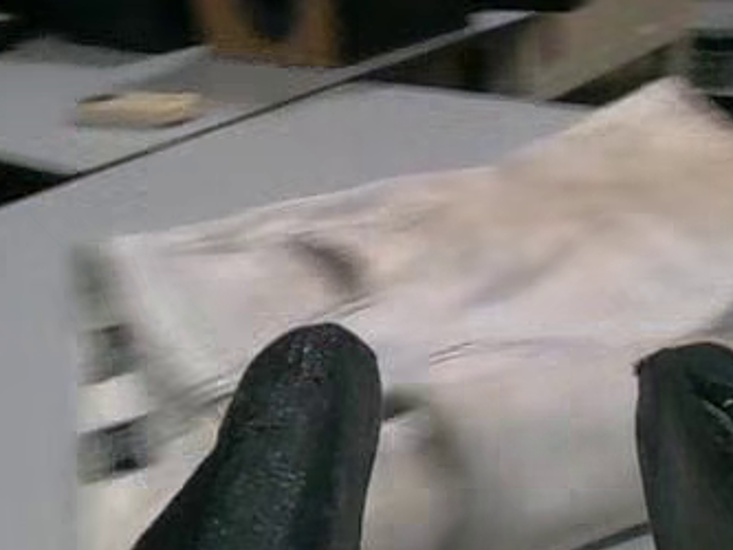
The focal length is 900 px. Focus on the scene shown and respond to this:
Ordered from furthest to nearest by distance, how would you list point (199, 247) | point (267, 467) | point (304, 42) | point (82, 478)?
point (304, 42)
point (199, 247)
point (82, 478)
point (267, 467)

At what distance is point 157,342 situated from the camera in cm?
43.1

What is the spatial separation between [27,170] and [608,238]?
0.540 m

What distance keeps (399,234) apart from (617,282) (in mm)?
137

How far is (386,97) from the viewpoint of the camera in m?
0.859

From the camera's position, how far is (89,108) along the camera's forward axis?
0.867 metres

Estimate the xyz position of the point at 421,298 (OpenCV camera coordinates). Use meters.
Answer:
(0.028, 0.012, 0.449)

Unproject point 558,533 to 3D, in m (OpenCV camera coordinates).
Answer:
(0.058, 0.079, 0.264)

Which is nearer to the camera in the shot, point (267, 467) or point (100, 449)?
point (267, 467)

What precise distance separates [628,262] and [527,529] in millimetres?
224

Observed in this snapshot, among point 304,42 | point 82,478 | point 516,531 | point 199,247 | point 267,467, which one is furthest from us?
point 304,42

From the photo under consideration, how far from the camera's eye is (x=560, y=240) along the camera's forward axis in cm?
47.4

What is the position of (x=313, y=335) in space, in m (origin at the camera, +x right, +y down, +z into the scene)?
(-0.006, 0.007, 0.096)

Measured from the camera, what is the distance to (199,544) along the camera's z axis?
6.4cm

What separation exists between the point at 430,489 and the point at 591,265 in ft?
0.775

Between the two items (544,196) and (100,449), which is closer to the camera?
(100,449)

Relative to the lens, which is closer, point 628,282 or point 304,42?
point 628,282

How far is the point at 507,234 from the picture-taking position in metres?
0.482

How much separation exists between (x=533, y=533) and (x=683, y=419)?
7.43 inches

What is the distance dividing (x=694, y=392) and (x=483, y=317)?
34.8 cm

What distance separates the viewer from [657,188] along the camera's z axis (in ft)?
1.735

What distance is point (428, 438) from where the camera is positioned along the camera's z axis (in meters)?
0.256

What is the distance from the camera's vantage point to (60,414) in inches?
16.07
